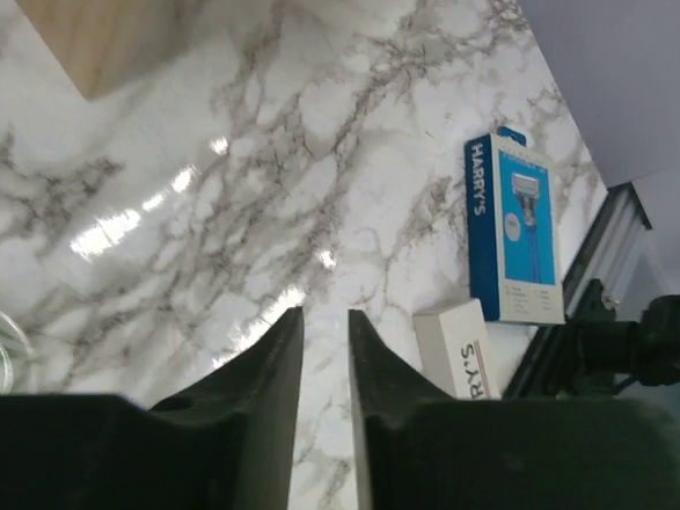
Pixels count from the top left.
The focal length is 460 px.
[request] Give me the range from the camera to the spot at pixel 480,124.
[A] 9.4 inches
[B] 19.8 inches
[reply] B
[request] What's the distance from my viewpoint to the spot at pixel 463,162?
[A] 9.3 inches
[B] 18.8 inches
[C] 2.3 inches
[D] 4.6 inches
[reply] B
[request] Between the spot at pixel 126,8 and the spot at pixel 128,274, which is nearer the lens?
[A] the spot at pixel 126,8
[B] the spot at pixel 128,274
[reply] A
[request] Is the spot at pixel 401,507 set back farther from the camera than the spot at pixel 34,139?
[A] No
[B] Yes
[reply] A
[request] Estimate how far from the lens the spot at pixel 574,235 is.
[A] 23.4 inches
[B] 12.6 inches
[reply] A
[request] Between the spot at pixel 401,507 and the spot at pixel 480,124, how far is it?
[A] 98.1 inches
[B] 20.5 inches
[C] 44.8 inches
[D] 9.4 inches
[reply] B
